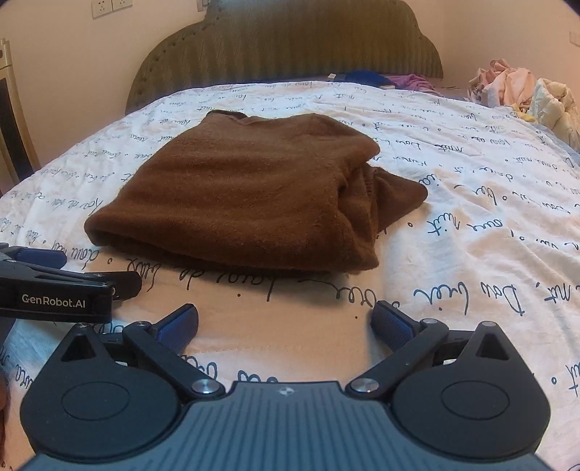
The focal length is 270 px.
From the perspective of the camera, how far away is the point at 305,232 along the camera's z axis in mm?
144

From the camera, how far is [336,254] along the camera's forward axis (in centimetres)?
13.9

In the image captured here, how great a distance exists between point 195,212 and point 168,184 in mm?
48

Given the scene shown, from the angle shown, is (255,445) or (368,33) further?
(368,33)

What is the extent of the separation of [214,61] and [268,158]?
40.67 inches

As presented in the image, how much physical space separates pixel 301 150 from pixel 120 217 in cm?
15.4

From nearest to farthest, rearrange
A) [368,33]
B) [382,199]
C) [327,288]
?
[327,288]
[382,199]
[368,33]

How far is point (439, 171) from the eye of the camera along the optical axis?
0.833ft

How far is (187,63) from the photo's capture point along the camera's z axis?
873mm

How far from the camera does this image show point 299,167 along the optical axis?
190 mm

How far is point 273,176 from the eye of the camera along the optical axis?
188 mm

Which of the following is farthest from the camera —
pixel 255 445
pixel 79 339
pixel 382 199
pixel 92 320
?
pixel 382 199

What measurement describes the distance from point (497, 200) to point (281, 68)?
1.188m

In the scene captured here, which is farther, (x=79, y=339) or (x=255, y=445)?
(x=79, y=339)

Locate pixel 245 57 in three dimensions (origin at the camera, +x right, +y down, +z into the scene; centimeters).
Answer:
(-17.9, -80.8, 97.1)

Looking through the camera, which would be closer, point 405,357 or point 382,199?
point 405,357

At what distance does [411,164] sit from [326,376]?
24.9cm

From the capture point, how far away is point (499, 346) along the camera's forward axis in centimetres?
6.3

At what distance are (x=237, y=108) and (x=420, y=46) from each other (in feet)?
5.775

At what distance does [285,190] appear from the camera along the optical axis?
0.172 meters

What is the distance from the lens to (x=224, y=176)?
0.656ft

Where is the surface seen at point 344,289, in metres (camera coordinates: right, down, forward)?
(0.034, 0.026, 0.153)

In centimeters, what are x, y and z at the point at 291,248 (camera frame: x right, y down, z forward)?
(0.3, 0.3, 14.3)
